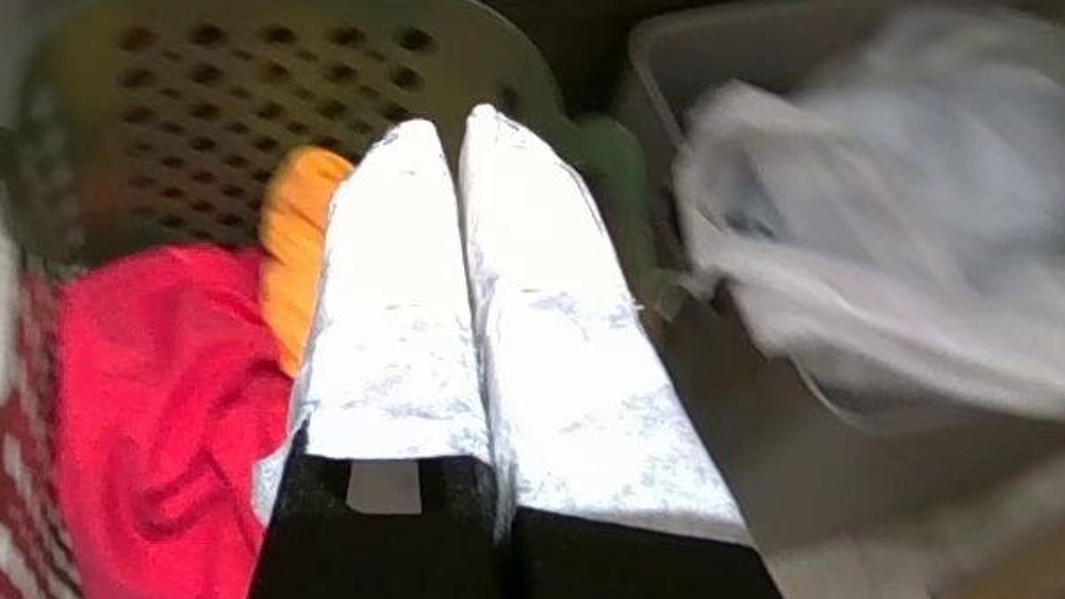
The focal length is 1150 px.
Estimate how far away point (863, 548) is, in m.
0.818
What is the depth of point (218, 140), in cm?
69.6
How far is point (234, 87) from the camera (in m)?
0.665
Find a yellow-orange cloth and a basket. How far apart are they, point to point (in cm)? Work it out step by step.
Yellow-orange cloth: pixel (295, 210), depth ≈ 71.1 cm
Basket: pixel (201, 73), depth ≈ 65.3 cm
Offset in the image plane ≈ 9.2 cm
Depth offset = 71.1 - 65.3 = 5.8 cm
Distance = sqrt(offset in the image plane^2 + depth offset^2) = sqrt(9.2^2 + 5.8^2) = 10.9 cm
